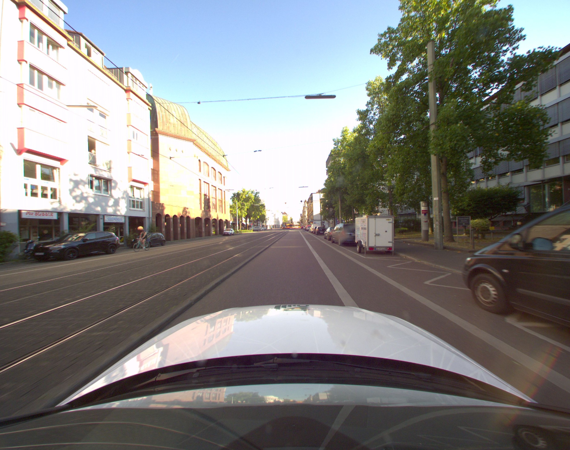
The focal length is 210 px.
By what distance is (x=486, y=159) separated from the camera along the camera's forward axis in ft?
42.2

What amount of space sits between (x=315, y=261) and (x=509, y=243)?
21.9 ft

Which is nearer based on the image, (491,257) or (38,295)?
(491,257)

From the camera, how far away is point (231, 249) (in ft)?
48.0

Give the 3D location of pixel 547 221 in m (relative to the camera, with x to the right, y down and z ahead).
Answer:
(3.62, -0.03, 2.98)

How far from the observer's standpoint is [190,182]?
3471cm

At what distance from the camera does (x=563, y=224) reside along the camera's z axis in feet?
8.90

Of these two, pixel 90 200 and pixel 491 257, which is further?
pixel 90 200

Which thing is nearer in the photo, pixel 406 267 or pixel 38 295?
pixel 38 295

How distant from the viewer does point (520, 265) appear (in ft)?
10.4

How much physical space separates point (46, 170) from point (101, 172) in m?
3.20

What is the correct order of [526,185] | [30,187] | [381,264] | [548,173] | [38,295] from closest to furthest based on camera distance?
[38,295] < [381,264] < [30,187] < [548,173] < [526,185]

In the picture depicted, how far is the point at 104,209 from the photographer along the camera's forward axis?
1885cm

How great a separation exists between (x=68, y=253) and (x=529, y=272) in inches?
780

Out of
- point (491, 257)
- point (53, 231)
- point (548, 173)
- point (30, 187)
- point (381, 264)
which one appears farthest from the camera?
point (548, 173)

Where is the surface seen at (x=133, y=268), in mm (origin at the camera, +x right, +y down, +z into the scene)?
(-6061, 1738, 8321)

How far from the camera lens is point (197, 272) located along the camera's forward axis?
724 centimetres

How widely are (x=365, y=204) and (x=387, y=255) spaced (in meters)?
16.4

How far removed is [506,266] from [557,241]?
0.71 meters

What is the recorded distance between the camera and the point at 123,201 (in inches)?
828

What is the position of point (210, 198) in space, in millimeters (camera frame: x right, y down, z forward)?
(-15673, -5026, 42515)

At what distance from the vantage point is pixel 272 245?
17284 mm

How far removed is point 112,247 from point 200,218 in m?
22.1
